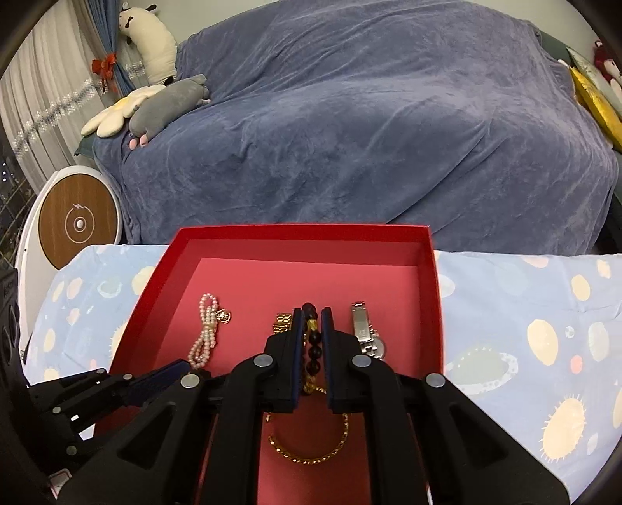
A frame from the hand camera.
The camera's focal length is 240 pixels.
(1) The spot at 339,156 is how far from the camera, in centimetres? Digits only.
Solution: 58.8
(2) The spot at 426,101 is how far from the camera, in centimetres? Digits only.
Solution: 48.4
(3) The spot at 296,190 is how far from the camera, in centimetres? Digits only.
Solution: 68.1
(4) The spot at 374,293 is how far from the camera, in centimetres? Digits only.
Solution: 19.3
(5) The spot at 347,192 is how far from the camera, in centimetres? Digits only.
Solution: 63.2
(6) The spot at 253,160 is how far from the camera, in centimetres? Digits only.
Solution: 65.6
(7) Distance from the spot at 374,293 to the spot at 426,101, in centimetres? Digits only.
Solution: 57.6
